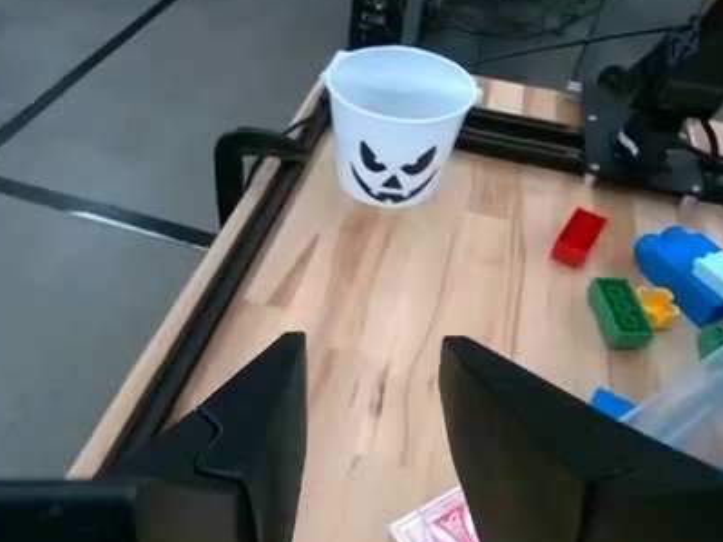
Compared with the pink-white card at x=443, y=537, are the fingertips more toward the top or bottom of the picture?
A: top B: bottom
A
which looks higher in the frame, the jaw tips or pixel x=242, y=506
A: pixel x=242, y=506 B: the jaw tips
B
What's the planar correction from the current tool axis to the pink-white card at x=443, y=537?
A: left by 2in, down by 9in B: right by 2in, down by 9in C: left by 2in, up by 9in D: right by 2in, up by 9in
B
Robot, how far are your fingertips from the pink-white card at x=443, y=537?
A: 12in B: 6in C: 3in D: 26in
A
